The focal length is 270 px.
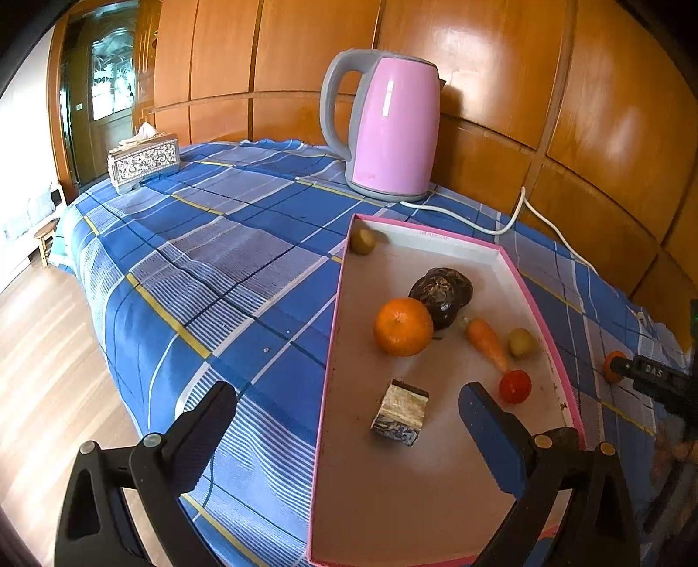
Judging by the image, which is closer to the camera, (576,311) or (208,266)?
(208,266)

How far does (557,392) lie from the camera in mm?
160

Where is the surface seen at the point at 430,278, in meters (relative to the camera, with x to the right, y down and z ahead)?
(0.068, -0.020, 0.209)

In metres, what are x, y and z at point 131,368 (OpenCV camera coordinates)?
(-0.199, 0.060, 0.184)

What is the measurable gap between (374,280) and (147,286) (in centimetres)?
22.7

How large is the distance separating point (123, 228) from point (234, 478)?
378 millimetres

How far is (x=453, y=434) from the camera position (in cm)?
15.1

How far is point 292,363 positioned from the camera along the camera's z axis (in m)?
0.18

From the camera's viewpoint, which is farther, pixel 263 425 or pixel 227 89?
pixel 227 89

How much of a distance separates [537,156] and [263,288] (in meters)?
0.55

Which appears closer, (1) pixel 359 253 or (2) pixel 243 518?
(2) pixel 243 518

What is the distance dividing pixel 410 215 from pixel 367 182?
8.7 cm

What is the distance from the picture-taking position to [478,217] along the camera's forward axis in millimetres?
416

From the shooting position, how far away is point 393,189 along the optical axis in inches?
15.10

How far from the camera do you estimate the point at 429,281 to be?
0.678ft

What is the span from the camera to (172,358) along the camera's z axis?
17.0 centimetres

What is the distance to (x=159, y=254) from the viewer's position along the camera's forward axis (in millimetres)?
249

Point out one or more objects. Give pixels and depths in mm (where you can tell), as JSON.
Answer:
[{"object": "carrot", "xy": [487, 343], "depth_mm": 192}, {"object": "red tomato", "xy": [515, 386], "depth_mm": 158}, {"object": "tissue box", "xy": [144, 161], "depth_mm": 392}, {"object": "pink kettle", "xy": [386, 127], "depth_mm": 323}, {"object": "small block", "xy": [401, 412], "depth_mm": 130}, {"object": "pink-rimmed tray", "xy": [336, 331]}]
